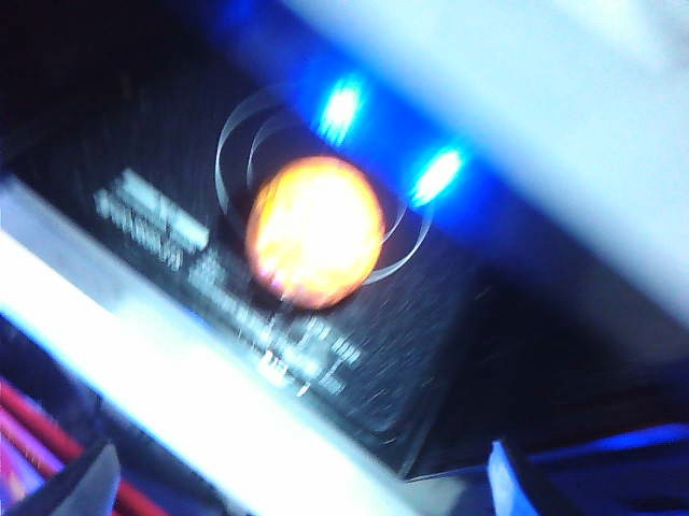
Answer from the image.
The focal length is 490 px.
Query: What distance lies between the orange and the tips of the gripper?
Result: 16.0 centimetres.
